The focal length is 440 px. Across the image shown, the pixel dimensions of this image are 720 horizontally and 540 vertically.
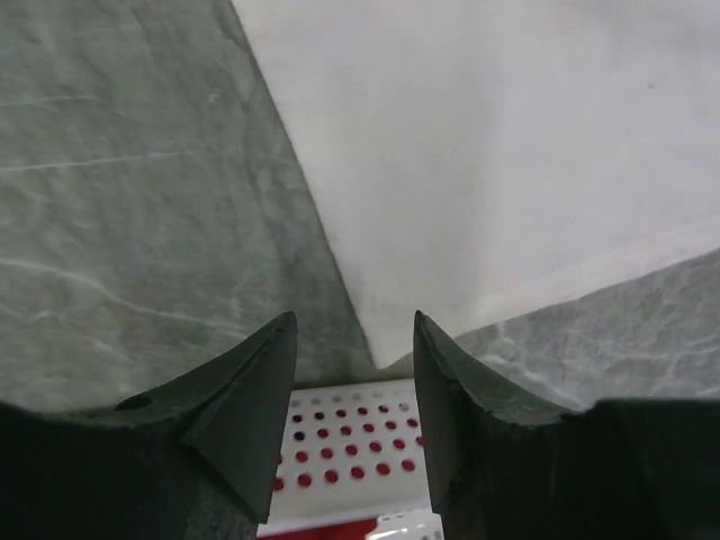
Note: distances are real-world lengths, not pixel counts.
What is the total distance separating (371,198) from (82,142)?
0.111 metres

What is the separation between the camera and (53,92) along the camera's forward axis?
0.147m

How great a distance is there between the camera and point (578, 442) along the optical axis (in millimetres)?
38

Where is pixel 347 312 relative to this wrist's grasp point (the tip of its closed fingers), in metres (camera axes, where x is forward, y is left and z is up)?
(0.079, 0.006, -0.004)

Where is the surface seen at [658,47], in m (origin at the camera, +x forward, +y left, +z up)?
(0.177, -0.117, 0.089)

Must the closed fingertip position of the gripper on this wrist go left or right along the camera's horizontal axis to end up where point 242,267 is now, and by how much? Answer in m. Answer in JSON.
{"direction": "left", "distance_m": 0.052}

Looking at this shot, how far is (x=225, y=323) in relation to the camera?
0.217 metres

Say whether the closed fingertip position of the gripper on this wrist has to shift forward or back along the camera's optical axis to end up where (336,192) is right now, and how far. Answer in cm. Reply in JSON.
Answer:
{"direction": "forward", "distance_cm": 3.8}

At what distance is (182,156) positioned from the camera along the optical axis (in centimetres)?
16.7

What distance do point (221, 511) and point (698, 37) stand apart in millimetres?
232

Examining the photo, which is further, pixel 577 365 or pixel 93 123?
pixel 577 365

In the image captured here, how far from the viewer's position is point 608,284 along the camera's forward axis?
0.255 meters

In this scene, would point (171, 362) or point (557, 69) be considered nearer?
point (557, 69)

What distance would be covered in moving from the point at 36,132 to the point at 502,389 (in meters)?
0.172

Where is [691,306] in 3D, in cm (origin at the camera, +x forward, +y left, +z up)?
(28.4, -20.9, -2.5)

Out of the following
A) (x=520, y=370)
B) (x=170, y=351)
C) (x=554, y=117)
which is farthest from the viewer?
(x=520, y=370)

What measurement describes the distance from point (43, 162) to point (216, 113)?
0.065 m

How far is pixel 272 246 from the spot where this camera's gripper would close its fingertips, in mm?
67

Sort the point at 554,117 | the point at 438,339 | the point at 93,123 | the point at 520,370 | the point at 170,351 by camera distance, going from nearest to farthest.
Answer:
1. the point at 438,339
2. the point at 93,123
3. the point at 554,117
4. the point at 170,351
5. the point at 520,370

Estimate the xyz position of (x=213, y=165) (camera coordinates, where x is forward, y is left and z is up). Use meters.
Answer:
(0.172, 0.060, 0.040)

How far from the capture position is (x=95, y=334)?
207 millimetres

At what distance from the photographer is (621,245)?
9.39 inches

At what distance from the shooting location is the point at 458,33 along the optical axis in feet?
0.523

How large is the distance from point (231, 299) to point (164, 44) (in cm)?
11.0

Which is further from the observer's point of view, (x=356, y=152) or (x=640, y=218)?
(x=640, y=218)

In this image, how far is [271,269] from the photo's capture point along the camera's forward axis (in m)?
0.205

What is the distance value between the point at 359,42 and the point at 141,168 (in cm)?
9.4
